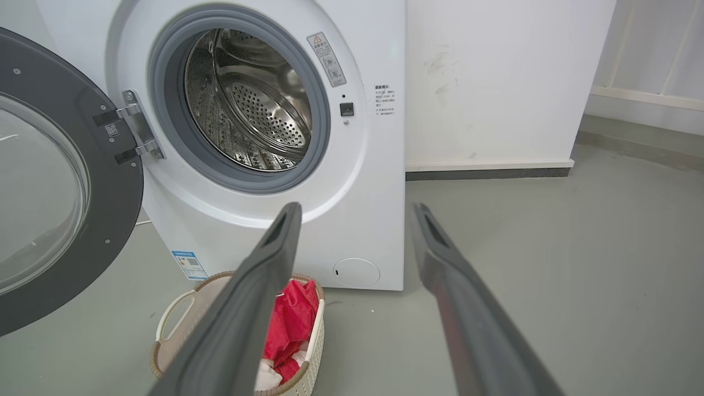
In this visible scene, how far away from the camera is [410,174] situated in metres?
1.14

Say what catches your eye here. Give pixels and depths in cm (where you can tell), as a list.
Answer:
- washing machine (358,165): 50.7 cm
- white woven basket (165,329)

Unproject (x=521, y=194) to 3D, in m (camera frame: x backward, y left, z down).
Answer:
(-1.004, -0.639, 0.003)

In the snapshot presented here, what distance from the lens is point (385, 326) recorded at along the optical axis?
2.085 feet

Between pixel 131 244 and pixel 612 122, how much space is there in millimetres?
2213

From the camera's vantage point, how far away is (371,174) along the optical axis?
50.4 cm

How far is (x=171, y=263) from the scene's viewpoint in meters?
0.89

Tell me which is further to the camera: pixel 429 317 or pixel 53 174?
pixel 429 317

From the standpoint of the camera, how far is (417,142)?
106.8 centimetres

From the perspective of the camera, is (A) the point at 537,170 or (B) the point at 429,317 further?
(A) the point at 537,170

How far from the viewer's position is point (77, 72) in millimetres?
423

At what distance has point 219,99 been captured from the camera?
33.28 inches

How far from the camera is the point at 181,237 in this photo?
2.223ft

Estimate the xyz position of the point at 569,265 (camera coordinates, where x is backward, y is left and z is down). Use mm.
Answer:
(-713, -592, 195)

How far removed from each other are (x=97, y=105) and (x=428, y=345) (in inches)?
30.96

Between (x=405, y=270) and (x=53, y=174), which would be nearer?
(x=53, y=174)

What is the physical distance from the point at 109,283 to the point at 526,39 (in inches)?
60.60

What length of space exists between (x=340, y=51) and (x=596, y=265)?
842mm
